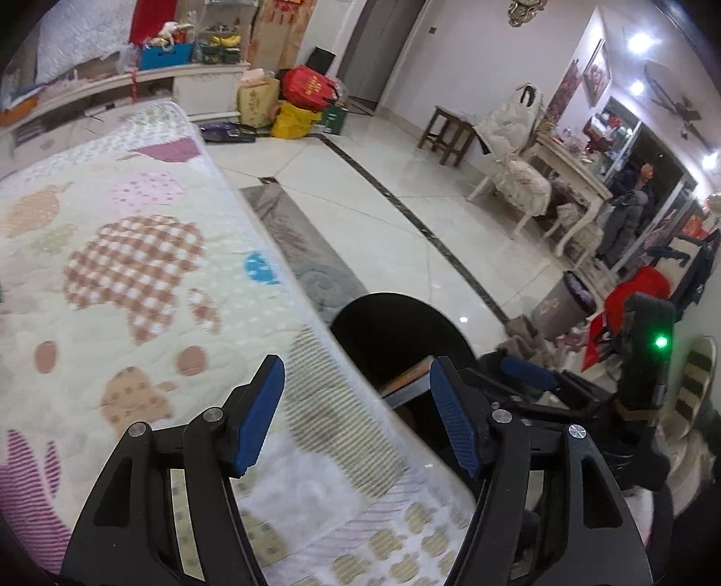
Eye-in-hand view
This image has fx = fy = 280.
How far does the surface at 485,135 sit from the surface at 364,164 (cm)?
Looks like 85 cm.
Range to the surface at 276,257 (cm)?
Depth: 22 cm.
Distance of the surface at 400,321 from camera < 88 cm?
Yes.
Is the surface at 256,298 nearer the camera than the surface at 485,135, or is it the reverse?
I'd say the surface at 256,298.
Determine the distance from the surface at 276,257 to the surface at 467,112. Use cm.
Around 277 cm, point to point.
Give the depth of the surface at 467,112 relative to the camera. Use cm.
It's roughly 208 cm from the lens.
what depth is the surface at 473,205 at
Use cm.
184 cm from the camera.
